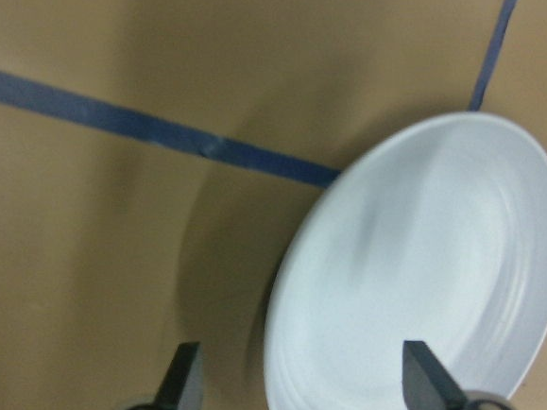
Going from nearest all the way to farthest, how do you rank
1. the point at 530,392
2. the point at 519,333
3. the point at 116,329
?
the point at 116,329, the point at 519,333, the point at 530,392

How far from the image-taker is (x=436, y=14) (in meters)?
0.22

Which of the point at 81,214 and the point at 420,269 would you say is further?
the point at 420,269

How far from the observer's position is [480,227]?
0.27 meters

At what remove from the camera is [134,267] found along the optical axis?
18.6 centimetres

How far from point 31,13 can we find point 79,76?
0.03 meters

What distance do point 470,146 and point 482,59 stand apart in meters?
0.05

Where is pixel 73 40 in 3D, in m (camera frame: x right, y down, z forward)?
(-0.072, -0.060, 0.157)

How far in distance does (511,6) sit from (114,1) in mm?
211

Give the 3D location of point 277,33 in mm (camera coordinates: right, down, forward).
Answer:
(2, -74, 189)

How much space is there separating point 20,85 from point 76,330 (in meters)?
0.10

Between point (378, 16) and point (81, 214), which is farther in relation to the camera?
point (378, 16)

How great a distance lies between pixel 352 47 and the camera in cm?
20.6

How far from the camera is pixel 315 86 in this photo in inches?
7.97

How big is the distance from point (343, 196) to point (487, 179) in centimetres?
9.0

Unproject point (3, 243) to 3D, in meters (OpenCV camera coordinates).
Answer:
(-0.101, 0.014, 0.162)

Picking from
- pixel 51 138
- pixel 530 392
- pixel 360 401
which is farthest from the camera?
pixel 530 392

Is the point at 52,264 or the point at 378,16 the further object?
the point at 378,16

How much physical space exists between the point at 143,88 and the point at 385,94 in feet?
0.39

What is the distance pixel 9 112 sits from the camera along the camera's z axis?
0.504 ft

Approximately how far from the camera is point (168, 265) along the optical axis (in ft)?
0.63

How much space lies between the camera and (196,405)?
137 mm

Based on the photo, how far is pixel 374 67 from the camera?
0.702 feet
